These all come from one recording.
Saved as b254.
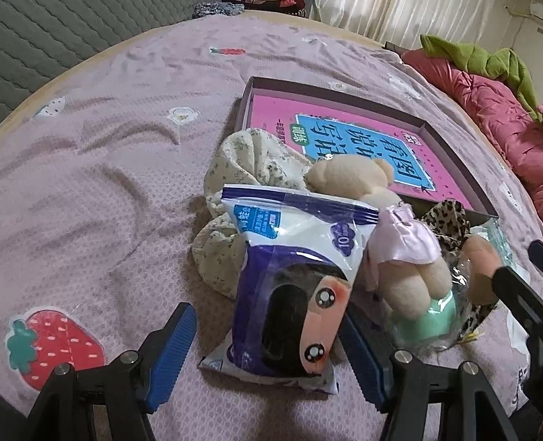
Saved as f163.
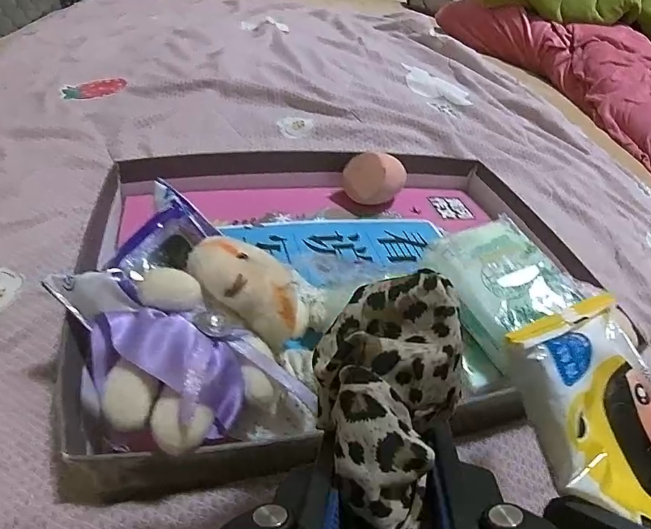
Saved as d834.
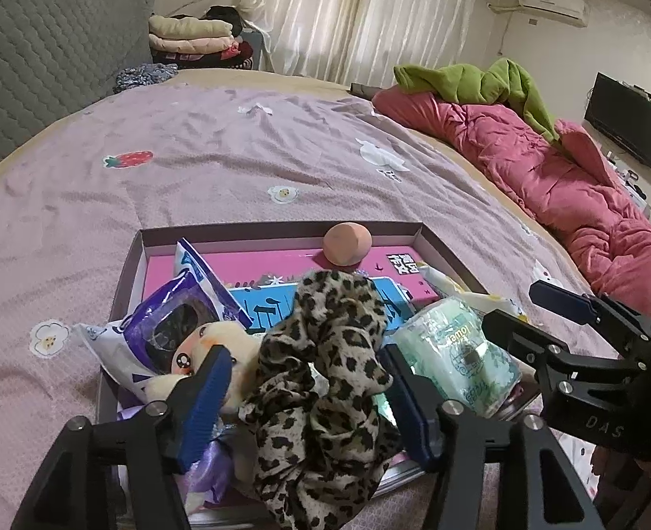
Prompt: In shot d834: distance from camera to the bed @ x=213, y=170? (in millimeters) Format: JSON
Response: {"estimate_mm": 357}

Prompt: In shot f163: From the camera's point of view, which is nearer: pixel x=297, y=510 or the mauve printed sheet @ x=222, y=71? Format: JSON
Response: {"estimate": "pixel x=297, y=510"}

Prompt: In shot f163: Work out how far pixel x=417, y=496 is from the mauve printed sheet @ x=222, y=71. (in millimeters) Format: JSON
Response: {"estimate_mm": 505}

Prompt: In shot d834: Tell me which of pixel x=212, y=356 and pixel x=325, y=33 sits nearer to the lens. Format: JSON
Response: {"estimate": "pixel x=212, y=356"}

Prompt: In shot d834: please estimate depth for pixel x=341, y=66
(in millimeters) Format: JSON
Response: {"estimate_mm": 2236}

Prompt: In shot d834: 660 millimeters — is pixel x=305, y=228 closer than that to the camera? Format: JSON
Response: {"estimate": true}

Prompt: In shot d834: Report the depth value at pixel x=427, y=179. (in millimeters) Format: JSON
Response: {"estimate_mm": 512}

